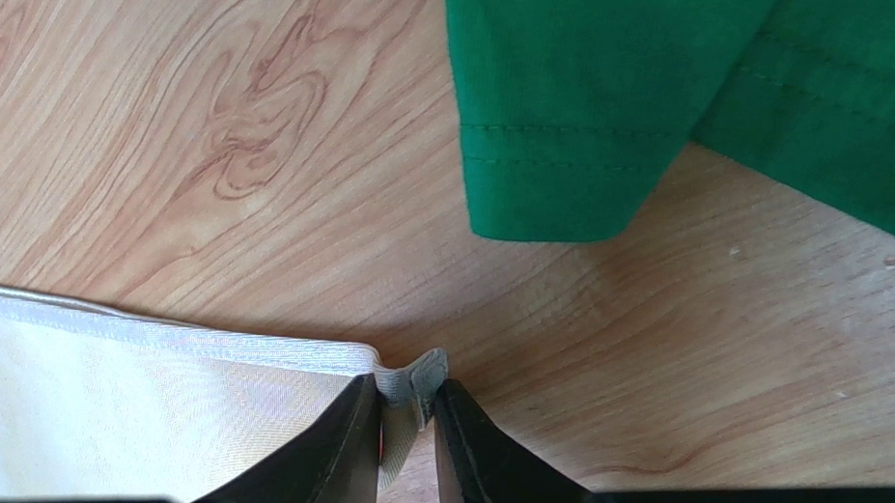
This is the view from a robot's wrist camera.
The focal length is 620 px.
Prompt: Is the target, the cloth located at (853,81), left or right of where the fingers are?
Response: Right

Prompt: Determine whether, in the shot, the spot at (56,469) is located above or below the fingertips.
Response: Below

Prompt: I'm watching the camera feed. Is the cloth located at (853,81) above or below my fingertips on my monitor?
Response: Above

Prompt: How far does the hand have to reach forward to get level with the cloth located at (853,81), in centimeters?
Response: 0.7 cm

